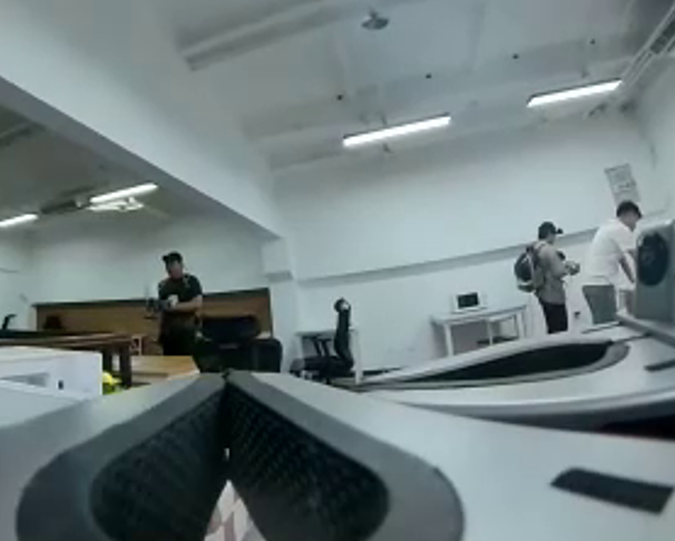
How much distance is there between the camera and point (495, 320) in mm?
5175

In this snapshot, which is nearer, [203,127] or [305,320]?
[203,127]

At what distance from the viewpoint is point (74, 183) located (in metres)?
4.80

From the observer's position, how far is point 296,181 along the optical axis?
560.9 cm

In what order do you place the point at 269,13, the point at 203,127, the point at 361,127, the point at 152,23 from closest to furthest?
1. the point at 152,23
2. the point at 269,13
3. the point at 203,127
4. the point at 361,127

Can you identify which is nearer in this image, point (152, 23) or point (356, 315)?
point (152, 23)

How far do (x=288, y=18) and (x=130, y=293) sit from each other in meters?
4.76

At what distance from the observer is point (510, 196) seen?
5.44 metres

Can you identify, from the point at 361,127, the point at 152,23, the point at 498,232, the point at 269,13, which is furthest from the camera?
the point at 498,232

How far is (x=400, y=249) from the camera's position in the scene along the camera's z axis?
5569mm

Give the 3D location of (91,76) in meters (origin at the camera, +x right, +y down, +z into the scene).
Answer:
(-1.393, -1.120, 1.616)

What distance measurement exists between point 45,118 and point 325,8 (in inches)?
96.17

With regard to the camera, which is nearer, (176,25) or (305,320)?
(176,25)

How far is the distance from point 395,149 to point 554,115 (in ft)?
8.28

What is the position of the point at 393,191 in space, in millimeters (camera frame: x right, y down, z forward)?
(853, -1143, 5555)

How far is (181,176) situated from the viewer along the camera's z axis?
106.04 inches

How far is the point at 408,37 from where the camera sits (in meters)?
3.44

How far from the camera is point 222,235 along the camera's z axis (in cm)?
564.1

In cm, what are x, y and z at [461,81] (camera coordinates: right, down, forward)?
(166.5, -224.8, 435.6)

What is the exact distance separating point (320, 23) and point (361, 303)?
12.744 feet

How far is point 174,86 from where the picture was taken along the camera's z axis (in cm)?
264.2

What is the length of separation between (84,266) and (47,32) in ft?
16.66

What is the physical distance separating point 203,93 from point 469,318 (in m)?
4.27
